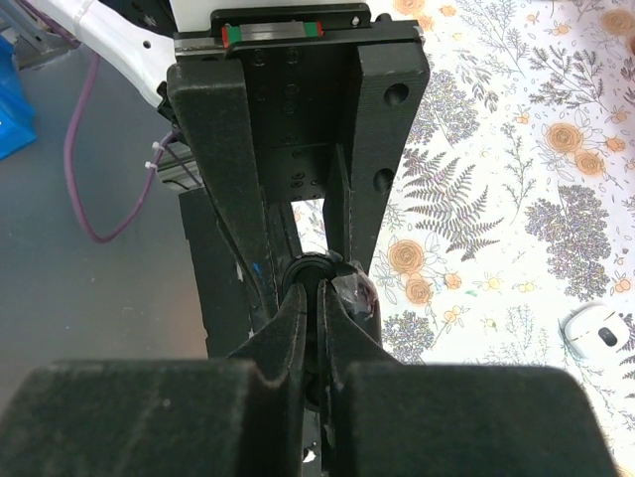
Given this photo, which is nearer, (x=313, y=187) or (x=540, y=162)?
(x=313, y=187)

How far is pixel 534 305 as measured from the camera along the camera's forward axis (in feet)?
1.350

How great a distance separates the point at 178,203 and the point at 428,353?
13.86 inches

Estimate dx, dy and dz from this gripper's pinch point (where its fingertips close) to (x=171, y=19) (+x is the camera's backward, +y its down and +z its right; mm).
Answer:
(-57, -139, -77)

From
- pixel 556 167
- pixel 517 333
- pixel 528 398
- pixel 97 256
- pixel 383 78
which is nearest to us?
pixel 528 398

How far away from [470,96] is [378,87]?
17.02 inches

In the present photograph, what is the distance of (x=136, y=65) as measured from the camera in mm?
349

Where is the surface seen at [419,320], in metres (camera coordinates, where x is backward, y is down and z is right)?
(-0.423, 0.084, 0.110)

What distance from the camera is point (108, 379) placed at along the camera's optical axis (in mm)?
33

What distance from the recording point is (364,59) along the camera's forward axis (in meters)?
0.113

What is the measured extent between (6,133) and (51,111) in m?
0.071

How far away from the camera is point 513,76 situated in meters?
0.487

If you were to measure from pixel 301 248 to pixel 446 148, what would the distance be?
21.5cm

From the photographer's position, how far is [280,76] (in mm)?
121

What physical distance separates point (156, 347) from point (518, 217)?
443mm

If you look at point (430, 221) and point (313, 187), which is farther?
point (430, 221)

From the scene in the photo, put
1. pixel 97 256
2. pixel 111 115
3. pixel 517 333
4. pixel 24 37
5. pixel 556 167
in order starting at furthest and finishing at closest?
pixel 24 37, pixel 111 115, pixel 97 256, pixel 556 167, pixel 517 333

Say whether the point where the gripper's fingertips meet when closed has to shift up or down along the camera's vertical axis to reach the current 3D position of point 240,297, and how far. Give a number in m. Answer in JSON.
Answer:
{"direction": "down", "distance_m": 0.045}

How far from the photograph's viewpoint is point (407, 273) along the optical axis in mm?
438

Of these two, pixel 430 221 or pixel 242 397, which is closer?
pixel 242 397

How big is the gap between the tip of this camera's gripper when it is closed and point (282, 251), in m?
0.320

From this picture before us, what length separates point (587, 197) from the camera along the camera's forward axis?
435 millimetres

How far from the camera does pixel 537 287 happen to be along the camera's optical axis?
416 millimetres

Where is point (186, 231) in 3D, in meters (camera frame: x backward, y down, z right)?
(-0.488, -0.015, -0.165)

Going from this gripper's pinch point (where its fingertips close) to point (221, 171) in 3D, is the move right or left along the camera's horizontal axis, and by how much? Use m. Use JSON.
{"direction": "left", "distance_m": 0.030}

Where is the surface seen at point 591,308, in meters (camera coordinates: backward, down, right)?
(-0.390, 0.066, 0.277)

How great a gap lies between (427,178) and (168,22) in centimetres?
33.4
